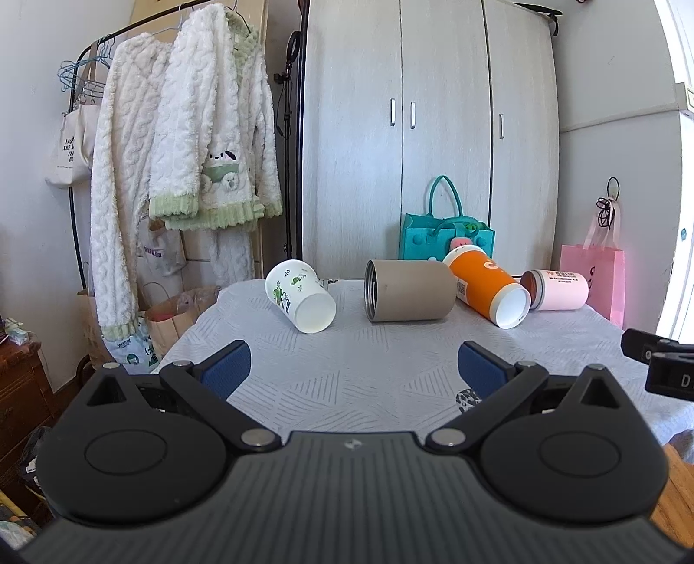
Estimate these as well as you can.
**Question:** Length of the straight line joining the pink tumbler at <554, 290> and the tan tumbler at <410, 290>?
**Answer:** Estimated: 235 millimeters.

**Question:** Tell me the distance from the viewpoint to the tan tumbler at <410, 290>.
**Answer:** About 369 millimeters.

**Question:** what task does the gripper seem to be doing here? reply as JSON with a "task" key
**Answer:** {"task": "picking up or standing up cups lying on their sides"}

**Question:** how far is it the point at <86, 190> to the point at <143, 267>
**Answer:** That's roughly 437 millimeters.

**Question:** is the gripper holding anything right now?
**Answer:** No, it's empty

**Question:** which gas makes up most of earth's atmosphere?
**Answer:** Nitrogen

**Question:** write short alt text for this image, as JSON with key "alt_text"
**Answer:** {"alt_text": "Open black gripper facing a cloth-covered surface with several cups on it, with a wardrobe and hanging clothes behind"}

